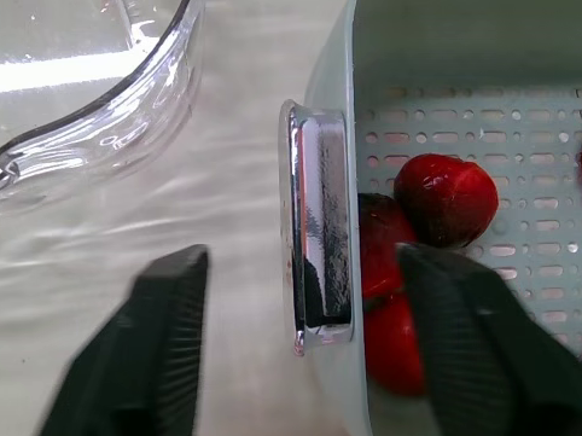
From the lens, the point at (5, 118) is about 14.1 cm away.
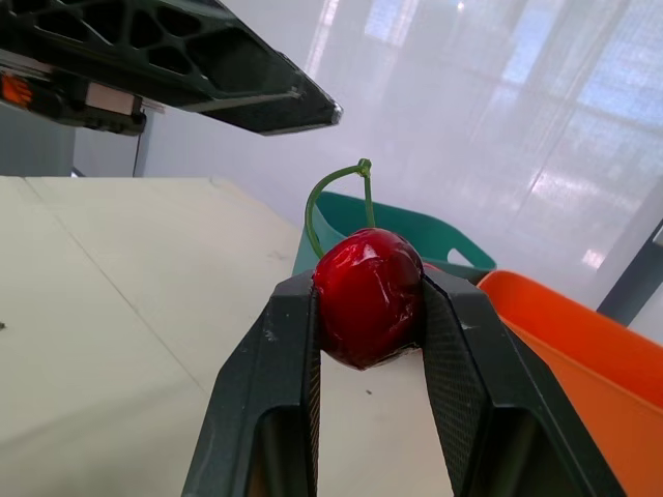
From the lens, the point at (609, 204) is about 62.2 cm away.
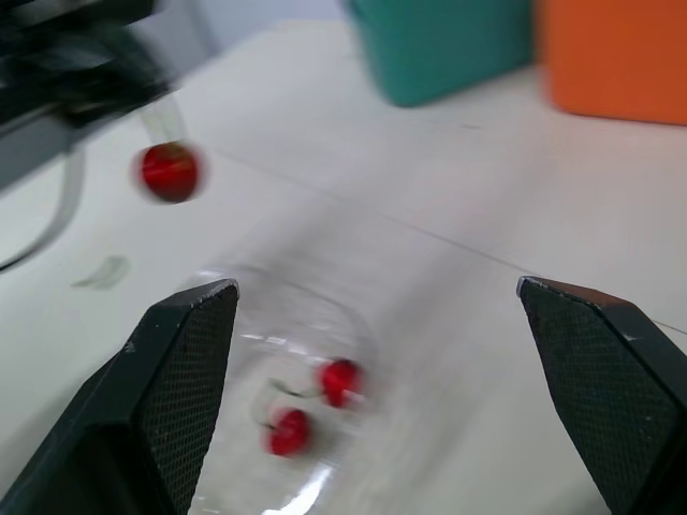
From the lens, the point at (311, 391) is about 29.8 cm away.
